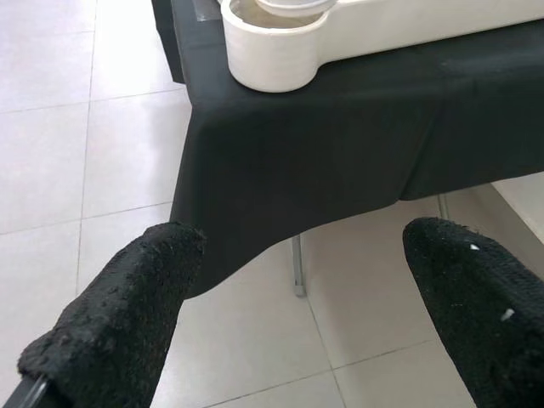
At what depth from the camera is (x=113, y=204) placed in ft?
3.19

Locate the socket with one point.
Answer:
[277,51]

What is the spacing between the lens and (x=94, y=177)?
3.369 feet

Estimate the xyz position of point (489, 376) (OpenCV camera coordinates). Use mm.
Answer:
(42, 33, 66)

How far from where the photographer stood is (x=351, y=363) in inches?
30.76

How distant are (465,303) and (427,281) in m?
0.01

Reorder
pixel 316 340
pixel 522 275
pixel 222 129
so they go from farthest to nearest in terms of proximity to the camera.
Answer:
1. pixel 316 340
2. pixel 222 129
3. pixel 522 275

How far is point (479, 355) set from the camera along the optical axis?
0.07 m

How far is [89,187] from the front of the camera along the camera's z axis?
1004 millimetres

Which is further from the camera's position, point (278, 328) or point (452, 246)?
point (278, 328)

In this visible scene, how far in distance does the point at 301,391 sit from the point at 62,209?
78.5 centimetres

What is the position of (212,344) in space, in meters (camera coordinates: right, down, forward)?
(-0.140, 0.316, 0.780)

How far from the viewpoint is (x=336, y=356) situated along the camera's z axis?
787mm

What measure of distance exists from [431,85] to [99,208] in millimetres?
919

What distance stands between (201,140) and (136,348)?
0.23 meters

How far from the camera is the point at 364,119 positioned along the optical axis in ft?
0.98

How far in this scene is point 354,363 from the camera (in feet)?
2.56
